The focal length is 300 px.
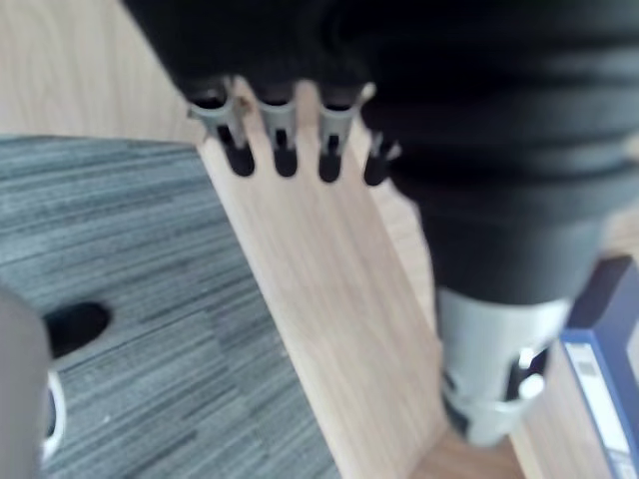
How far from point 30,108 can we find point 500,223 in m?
0.563

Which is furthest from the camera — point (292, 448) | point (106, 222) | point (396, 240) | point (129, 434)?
point (396, 240)

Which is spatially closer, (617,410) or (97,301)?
(617,410)

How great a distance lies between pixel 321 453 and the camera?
0.621 meters

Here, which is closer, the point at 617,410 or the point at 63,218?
the point at 617,410

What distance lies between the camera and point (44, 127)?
17.01 inches

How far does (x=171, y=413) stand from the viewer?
1.653ft

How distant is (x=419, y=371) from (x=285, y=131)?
2.371 feet

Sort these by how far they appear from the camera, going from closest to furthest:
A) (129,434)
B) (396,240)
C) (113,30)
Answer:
(113,30)
(129,434)
(396,240)

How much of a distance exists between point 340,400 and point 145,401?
34.6cm

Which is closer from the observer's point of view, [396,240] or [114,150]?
[114,150]

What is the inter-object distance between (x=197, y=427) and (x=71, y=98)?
53.0cm

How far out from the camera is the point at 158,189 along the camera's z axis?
0.569 metres

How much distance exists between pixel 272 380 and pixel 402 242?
0.422 meters

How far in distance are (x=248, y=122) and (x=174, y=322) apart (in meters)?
0.388

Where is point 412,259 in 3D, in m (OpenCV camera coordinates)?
(0.206, 0.033, 0.722)

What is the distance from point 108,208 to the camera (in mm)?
521

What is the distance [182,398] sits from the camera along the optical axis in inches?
20.33

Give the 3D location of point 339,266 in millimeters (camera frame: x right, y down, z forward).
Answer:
(29, 46, 667)

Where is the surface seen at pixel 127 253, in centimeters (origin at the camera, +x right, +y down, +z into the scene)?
(-34.3, 1.4, 52.1)

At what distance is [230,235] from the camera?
62.2cm

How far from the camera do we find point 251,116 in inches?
21.54

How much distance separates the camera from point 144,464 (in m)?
0.468
